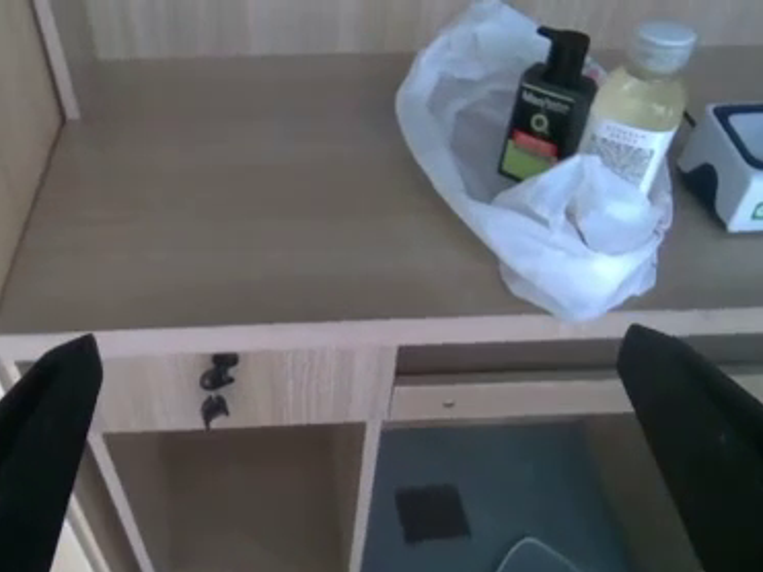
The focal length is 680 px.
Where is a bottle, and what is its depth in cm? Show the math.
Location: (638, 105)
Edge pixels: (603, 84), (681, 116)
Apparent span = √((681 - 603)² + (116 - 84)²) = 84 px
True span ≈ 5.7 cm
Depth = focal length · true span / apparent span = 680 · 5.7 / 84 = 46.1 cm
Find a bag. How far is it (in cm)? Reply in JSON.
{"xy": [570, 227], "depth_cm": 46.6}
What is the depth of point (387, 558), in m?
1.024
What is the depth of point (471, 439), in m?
1.149
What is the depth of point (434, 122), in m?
0.600
